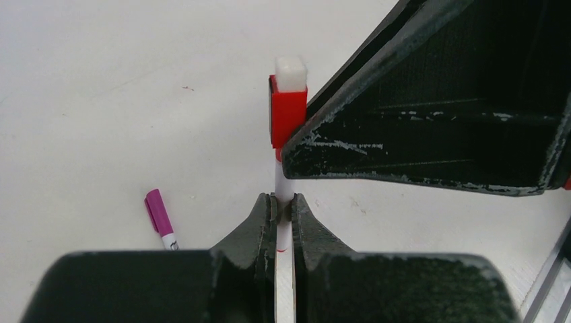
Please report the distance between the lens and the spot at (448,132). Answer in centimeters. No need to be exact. The camera sees the spot at (448,132) at a depth of 9 cm.
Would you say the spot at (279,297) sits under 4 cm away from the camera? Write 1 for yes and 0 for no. 0
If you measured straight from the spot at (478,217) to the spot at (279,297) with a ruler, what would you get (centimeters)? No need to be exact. The actual distance between the spot at (478,217) and the spot at (279,297) is close to 34 cm.
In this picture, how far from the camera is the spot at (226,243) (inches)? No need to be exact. From where the picture was taken, the spot at (226,243) is about 3 in away.
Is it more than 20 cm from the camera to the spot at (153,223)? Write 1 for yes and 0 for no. 1
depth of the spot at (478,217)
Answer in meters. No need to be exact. The spot at (478,217) has a depth from the camera of 0.34 m.
